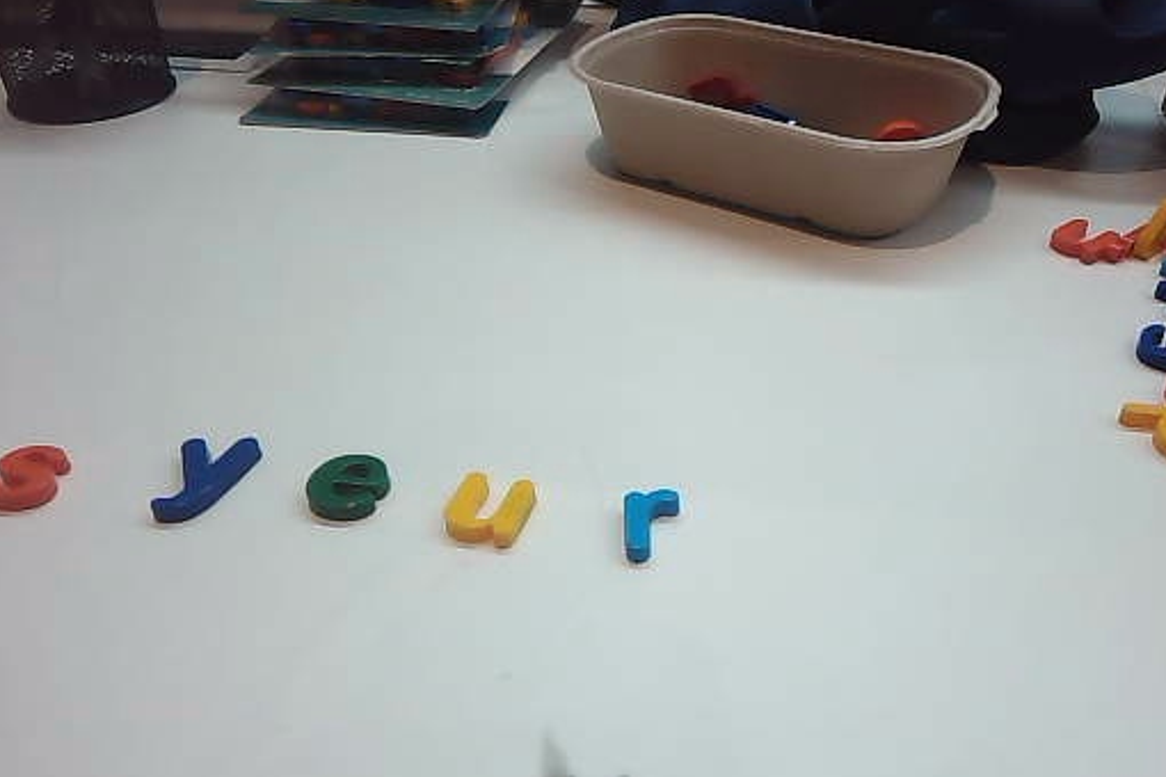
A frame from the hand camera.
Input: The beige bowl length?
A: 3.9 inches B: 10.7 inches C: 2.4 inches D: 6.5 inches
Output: D
